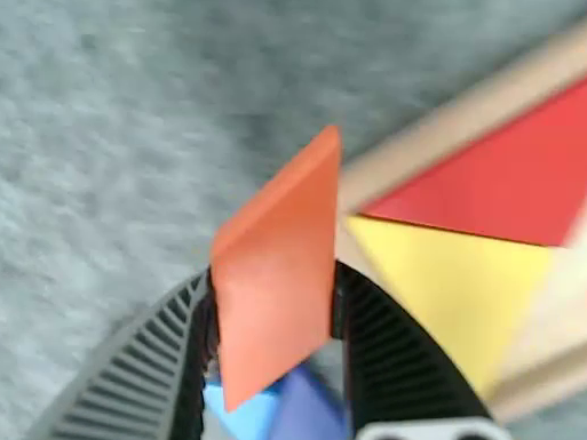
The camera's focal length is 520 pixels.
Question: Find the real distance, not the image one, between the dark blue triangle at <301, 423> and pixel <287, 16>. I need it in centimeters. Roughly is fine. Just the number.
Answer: 15

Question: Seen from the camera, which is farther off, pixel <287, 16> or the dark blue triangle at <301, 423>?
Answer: dark blue triangle at <301, 423>

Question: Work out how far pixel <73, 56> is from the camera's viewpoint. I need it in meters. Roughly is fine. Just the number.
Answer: 0.14

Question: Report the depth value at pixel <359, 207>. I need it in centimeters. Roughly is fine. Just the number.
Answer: 15

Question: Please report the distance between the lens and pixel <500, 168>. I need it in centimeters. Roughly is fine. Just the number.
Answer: 15

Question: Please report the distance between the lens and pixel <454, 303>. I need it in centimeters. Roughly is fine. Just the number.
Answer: 17

